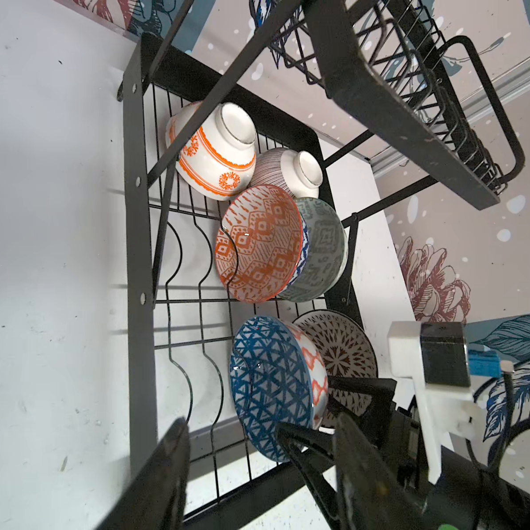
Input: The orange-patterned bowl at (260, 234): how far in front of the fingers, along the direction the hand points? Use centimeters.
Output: The orange-patterned bowl at (260, 234): 26.6 cm.
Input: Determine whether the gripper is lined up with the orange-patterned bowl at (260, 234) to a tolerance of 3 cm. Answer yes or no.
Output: No
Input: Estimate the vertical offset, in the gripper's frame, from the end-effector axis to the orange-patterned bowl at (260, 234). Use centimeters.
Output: You'd move 4.7 cm down.
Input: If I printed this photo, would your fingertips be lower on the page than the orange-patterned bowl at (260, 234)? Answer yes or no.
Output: Yes.
